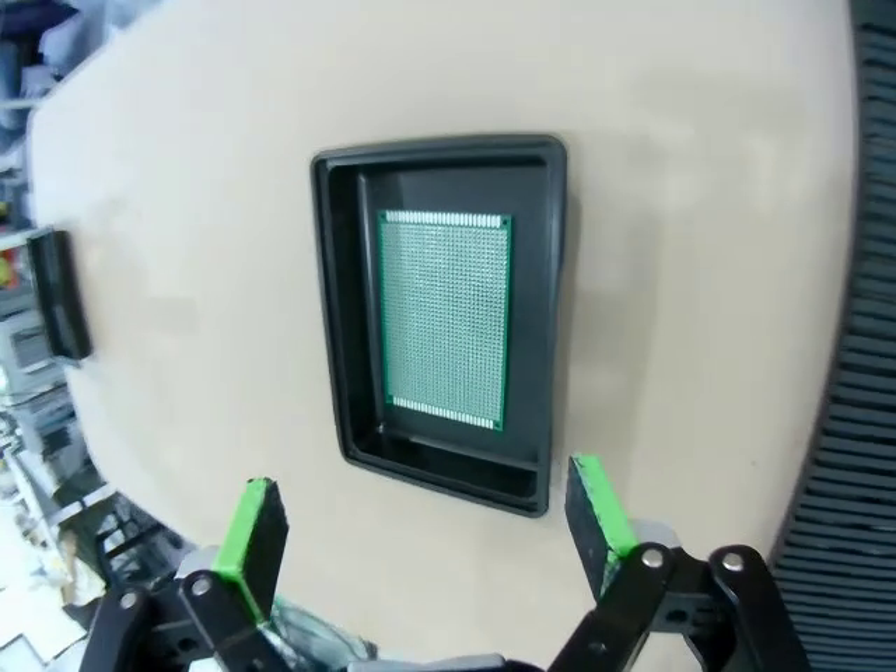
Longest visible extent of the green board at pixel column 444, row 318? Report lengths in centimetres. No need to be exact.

12 centimetres

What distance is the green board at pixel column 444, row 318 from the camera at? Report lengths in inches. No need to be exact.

11 inches

